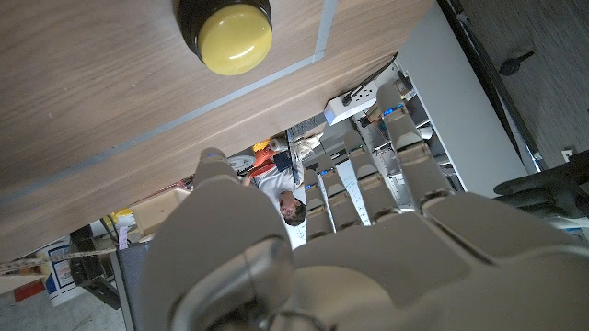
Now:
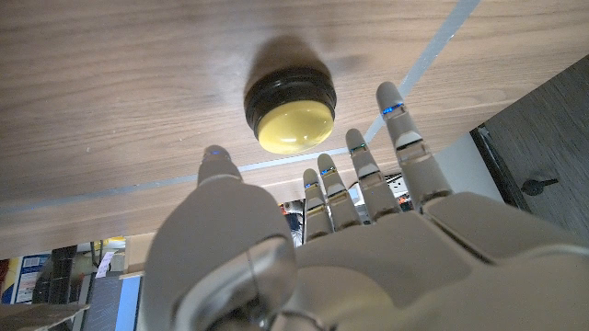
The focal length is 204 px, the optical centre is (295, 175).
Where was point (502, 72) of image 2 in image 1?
out of view
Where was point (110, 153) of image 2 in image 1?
[74, 115]
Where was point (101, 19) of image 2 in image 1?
out of view
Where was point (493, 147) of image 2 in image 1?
[473, 32]
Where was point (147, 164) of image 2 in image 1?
[115, 120]
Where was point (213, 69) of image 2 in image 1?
out of view
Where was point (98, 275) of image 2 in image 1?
[122, 247]
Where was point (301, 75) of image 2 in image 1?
out of view
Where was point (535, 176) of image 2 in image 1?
[512, 54]
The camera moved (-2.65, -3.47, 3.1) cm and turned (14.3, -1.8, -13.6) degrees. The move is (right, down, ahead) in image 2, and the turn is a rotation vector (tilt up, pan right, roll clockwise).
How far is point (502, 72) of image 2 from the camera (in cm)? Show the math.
In image 1: out of view, so can't triangulate
Depth ≈ 22.6 cm
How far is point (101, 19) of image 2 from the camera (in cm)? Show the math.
In image 1: out of view, so can't triangulate
Depth ≈ 10.8 cm
